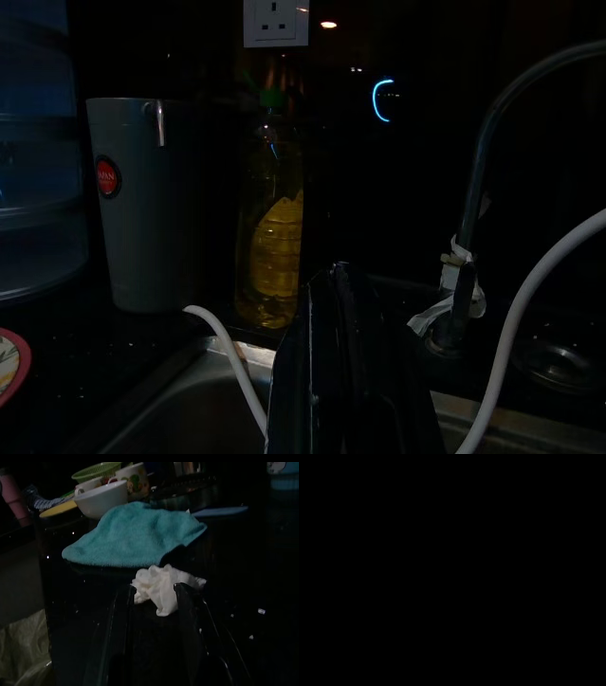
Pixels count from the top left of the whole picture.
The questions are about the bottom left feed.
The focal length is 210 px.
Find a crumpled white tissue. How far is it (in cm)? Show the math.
Location: (162, 585)
Opposite edges: (155, 612), (174, 568)
Span in pixels = √((174 - 155)² + (612 - 568)²) = 48 px
Real span ≈ 3.8 cm
Depth = focal length · real span / span in pixels = 210 · 3.8 / 48 = 16.6 cm
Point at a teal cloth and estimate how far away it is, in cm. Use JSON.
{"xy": [134, 533], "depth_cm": 28.2}
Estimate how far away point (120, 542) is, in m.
0.28
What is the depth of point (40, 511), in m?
0.88
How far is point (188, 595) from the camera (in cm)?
9.1
